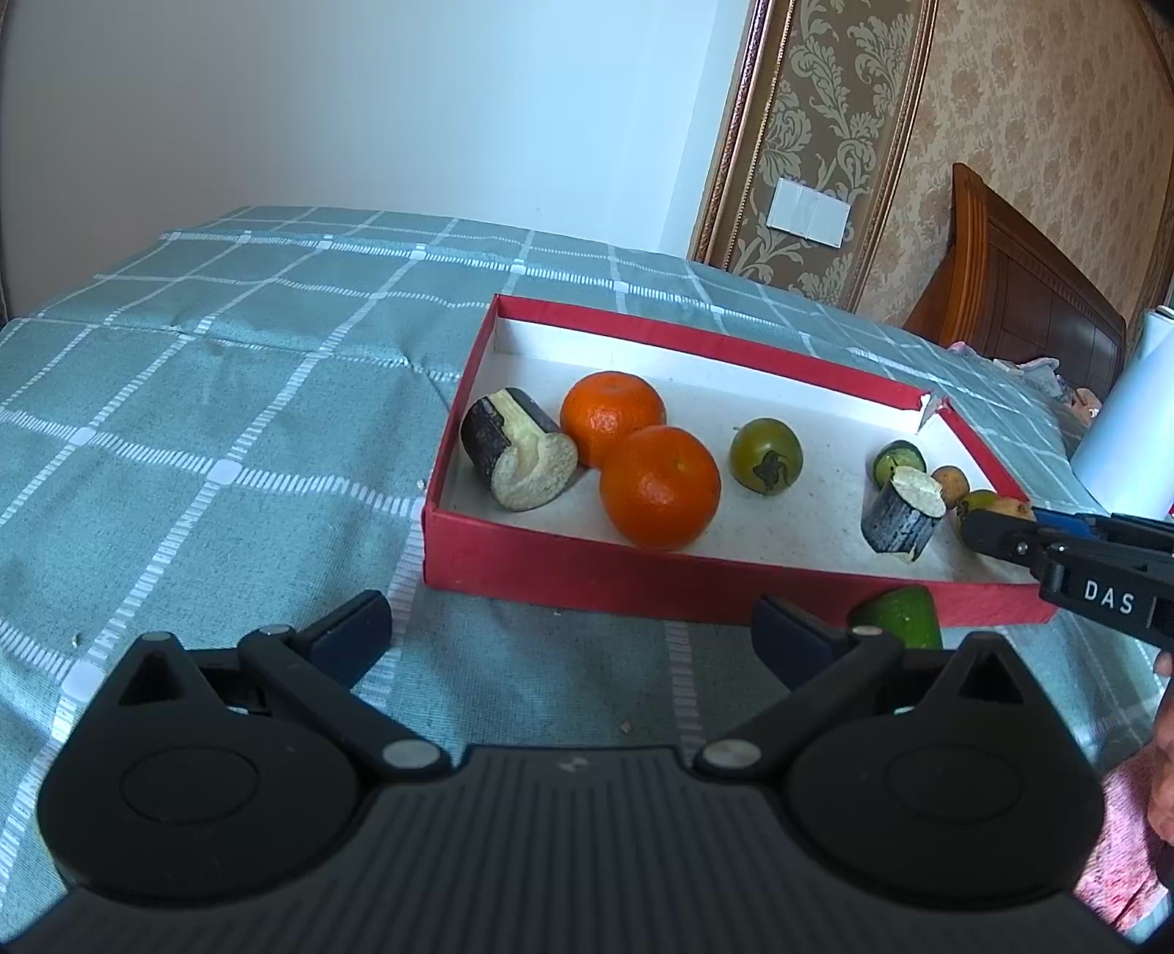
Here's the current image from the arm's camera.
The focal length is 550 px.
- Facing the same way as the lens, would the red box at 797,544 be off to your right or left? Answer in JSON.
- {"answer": "right"}
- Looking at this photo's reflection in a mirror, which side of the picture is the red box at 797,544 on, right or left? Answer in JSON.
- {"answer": "left"}
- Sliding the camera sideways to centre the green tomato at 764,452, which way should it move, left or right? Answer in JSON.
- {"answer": "right"}
